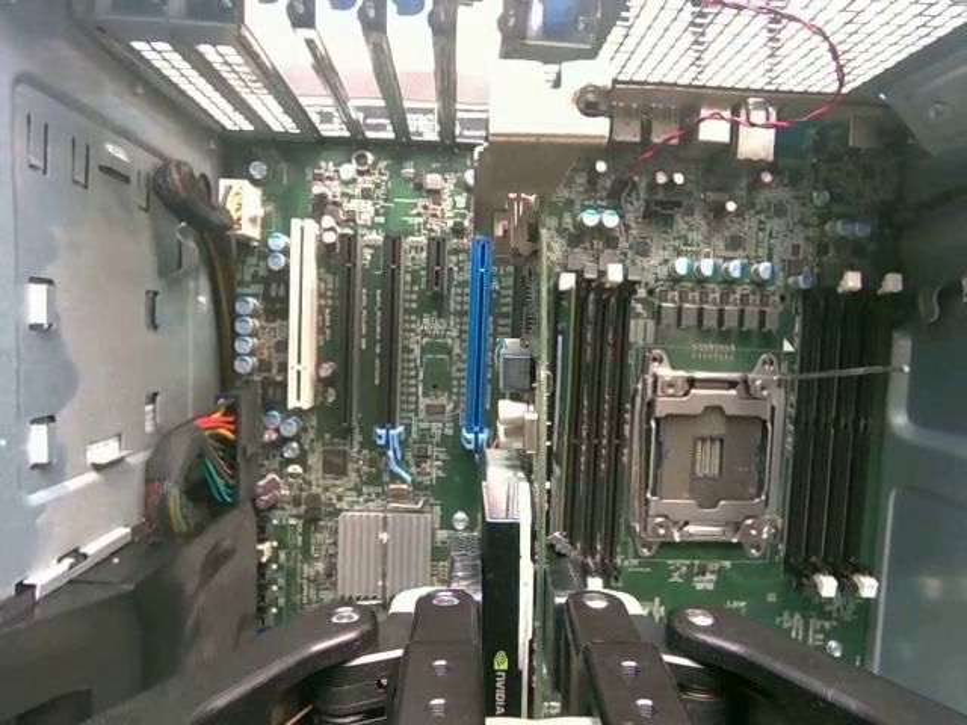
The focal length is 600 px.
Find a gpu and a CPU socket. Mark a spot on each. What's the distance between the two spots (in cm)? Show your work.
Gpu: pixel (508, 606), depth ~ 12.4 cm
CPU socket: pixel (712, 453), depth ~ 29.3 cm
Gap across the image ~ 10.8 cm
Depth gap = 29.3 - 12.4 = 16.9 cm
Straight-line distance = sqrt(gap across the image**2 + depth gap**2) = sqrt(10.8**2 + 16.9**2) = 20.1 cm
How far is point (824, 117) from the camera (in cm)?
27.1
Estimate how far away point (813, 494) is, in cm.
29.3
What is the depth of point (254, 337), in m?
0.279
